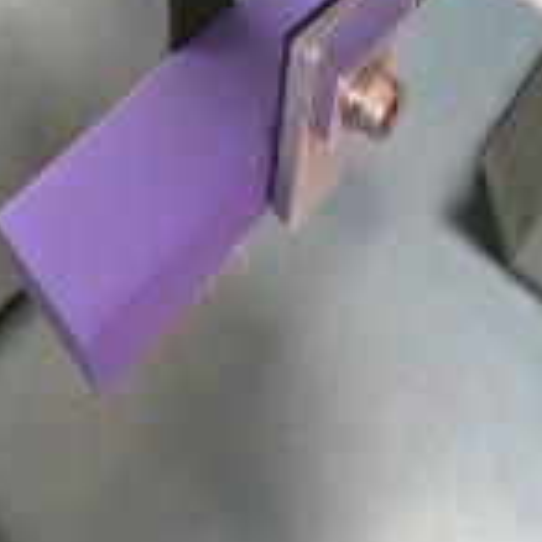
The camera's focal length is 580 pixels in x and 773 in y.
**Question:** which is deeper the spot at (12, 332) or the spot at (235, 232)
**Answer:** Between the spot at (12, 332) and the spot at (235, 232), the greater distance from the camera belongs to the spot at (12, 332).

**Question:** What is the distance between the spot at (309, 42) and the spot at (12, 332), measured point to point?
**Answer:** The spot at (309, 42) and the spot at (12, 332) sit about 0.172 m from each other.

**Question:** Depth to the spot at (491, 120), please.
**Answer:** The photo places the spot at (491, 120) at a depth of 0.310 m.

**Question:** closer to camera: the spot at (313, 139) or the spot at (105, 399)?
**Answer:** The spot at (313, 139) and the spot at (105, 399) differ in depth, and the closer of them is the spot at (313, 139).

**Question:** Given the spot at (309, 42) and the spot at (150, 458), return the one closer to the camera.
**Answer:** Between the spot at (309, 42) and the spot at (150, 458), the one that comes first in depth is the spot at (309, 42).

